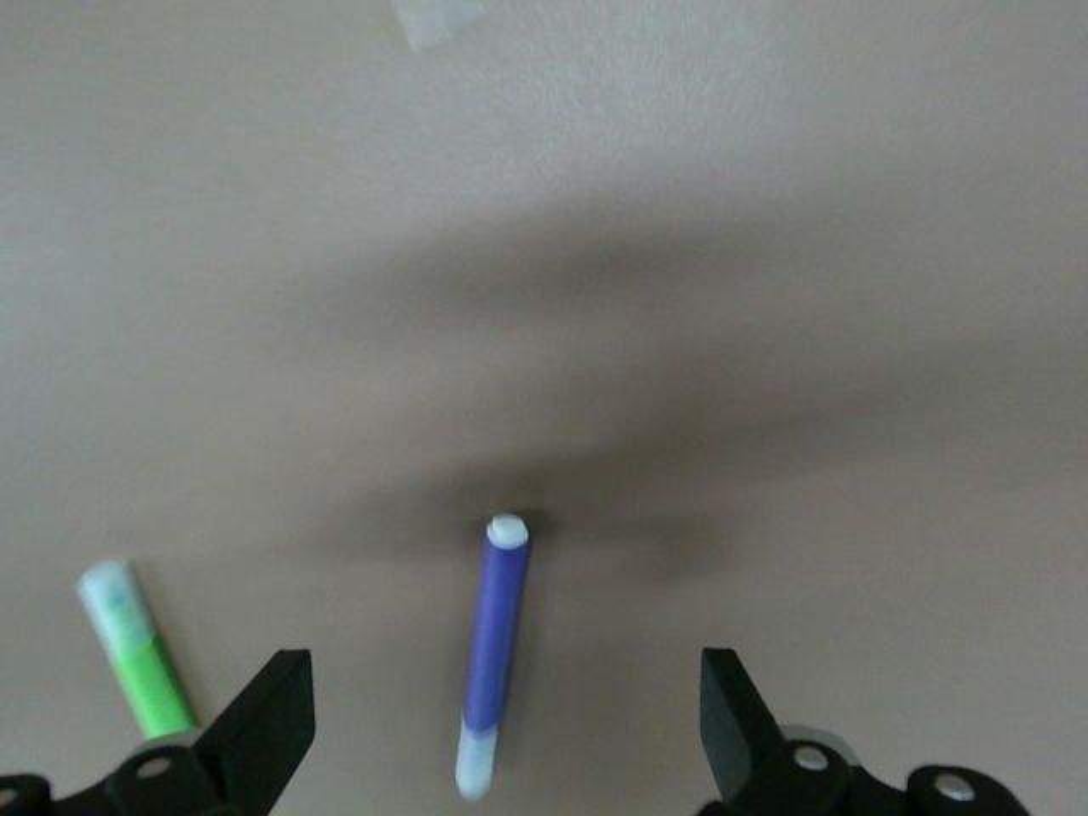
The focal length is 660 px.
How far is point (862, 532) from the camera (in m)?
0.234
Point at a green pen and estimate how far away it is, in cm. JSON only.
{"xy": [136, 672], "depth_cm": 26.5}
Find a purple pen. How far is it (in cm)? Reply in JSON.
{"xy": [495, 655], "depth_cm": 25.2}
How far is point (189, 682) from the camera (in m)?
0.277
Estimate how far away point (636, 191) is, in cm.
19.7
